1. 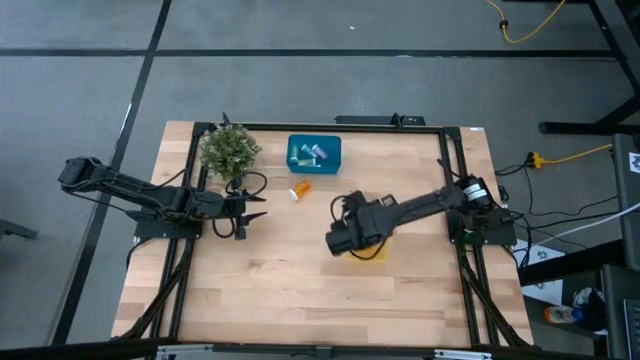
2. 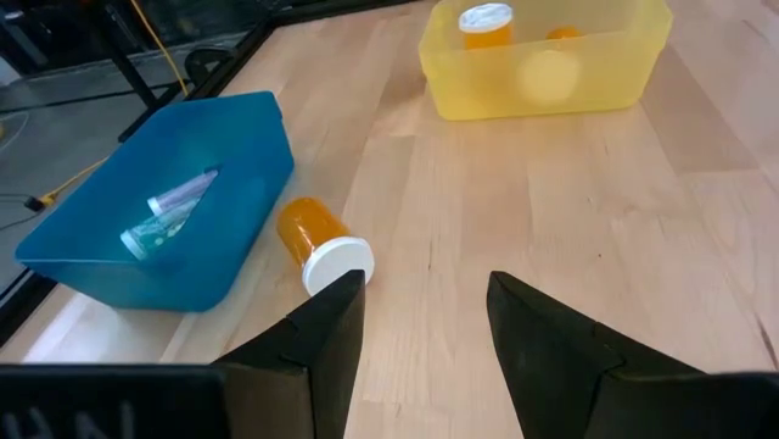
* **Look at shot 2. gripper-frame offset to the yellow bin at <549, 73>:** Right by 11.5 centimetres; up by 6.1 centimetres; forward by 24.0 centimetres
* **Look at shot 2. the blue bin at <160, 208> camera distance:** 33.2 centimetres
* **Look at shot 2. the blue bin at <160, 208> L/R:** Left
